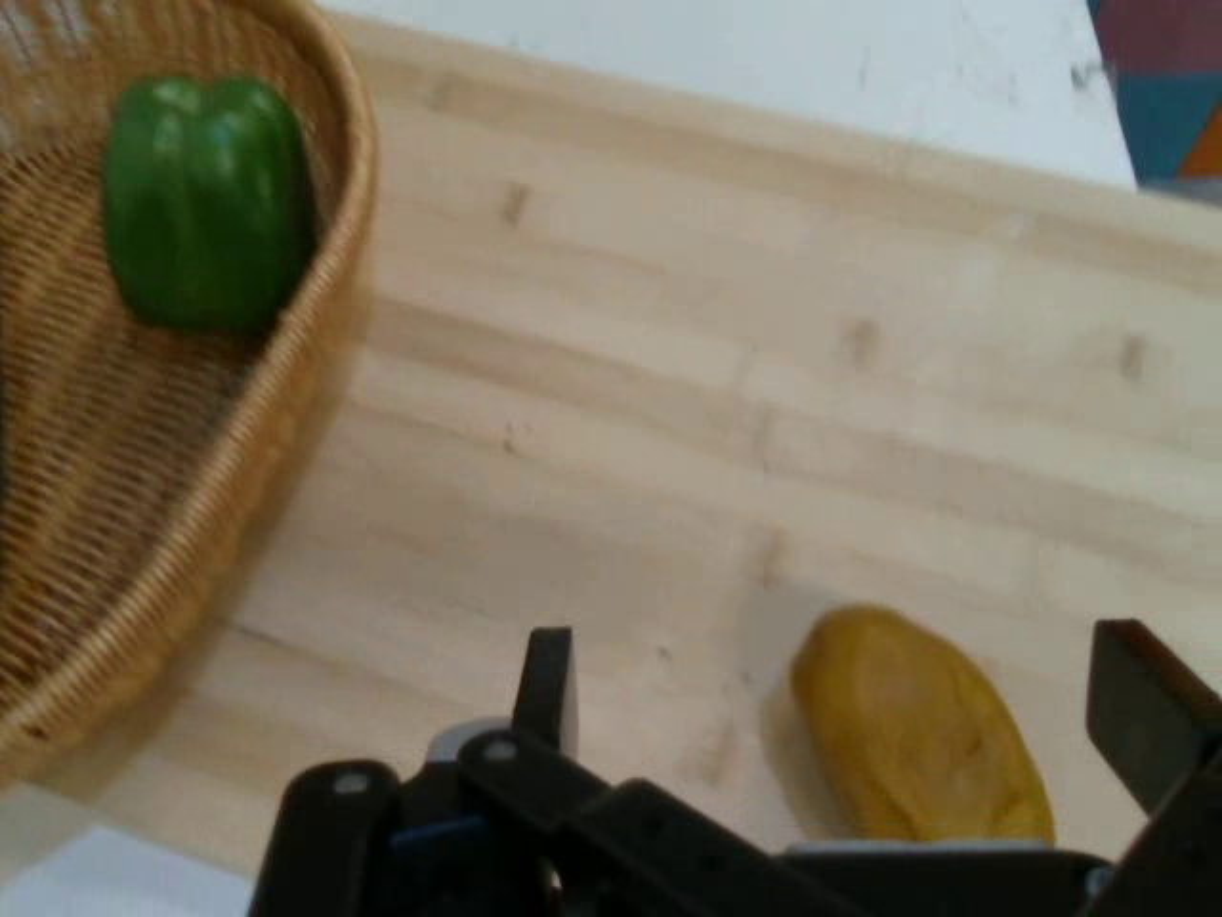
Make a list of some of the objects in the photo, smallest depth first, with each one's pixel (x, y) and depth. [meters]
yellow potato: [909, 734], 0.321 m
green bell pepper: [209, 203], 0.391 m
brown wicker basket: [136, 461], 0.425 m

